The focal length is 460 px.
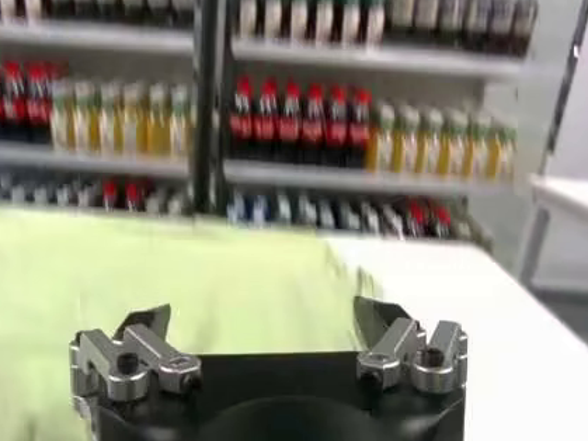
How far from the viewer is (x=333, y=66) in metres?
1.358

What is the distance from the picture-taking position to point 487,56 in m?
1.401

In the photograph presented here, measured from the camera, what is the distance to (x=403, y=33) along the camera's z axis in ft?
4.453

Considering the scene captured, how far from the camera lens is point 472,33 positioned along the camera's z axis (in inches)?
53.89

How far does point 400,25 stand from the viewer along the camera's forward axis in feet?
4.396

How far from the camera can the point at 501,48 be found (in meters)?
1.395

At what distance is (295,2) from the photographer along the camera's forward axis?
1265mm

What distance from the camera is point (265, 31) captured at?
1.284 m
